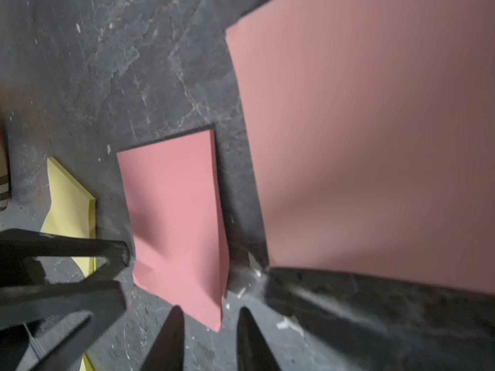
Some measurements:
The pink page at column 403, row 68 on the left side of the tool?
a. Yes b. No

b. No

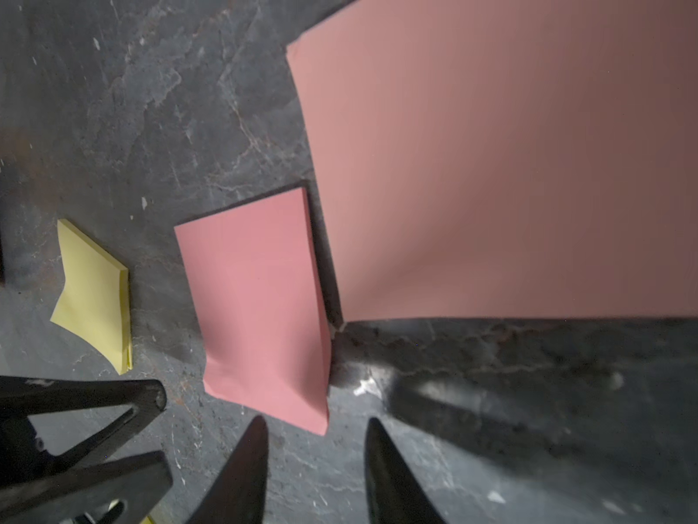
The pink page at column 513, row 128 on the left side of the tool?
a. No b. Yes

a. No

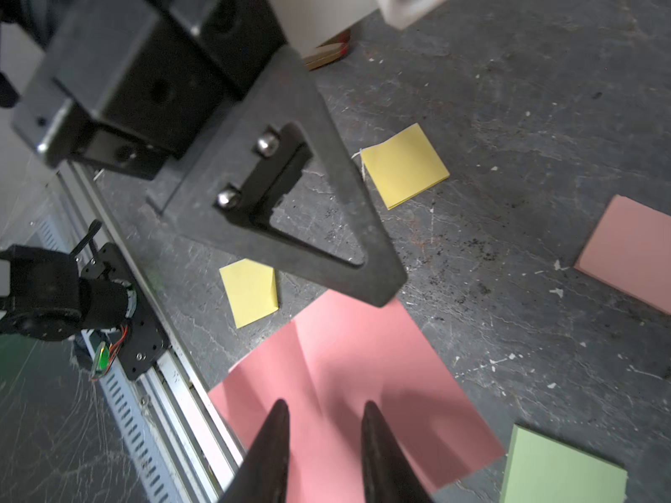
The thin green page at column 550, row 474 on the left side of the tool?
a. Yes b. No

b. No

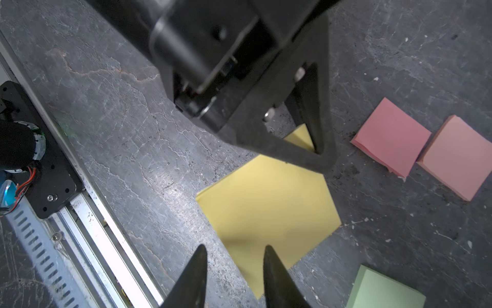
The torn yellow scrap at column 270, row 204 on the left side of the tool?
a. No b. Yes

a. No

